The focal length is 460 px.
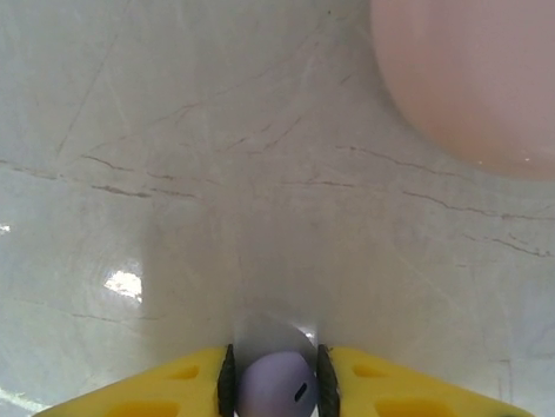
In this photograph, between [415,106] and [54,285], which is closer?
[415,106]

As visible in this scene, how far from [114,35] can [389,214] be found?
0.054 metres

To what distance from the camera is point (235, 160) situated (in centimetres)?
7.8

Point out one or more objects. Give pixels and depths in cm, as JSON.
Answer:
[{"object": "pale pink round disc", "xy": [520, 31], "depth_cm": 5.5}, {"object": "purple earbud", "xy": [276, 389], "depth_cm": 8.6}]

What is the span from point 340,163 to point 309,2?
0.026 metres

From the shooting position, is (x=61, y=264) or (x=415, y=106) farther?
(x=61, y=264)

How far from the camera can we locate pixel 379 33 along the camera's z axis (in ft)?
0.209

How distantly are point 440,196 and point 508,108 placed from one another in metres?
0.024

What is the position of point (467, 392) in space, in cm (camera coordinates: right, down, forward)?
(2.9, 2.8, 7.0)

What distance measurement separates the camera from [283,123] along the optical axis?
7.6 centimetres

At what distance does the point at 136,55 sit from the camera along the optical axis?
0.072 metres

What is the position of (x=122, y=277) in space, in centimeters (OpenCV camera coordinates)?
(-2.9, 1.3, 8.6)

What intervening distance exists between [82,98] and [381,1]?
4.9cm

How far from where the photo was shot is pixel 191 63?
0.073 m

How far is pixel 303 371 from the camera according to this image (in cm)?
9.0

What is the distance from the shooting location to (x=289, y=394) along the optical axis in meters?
0.086

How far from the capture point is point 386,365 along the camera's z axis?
0.080 meters
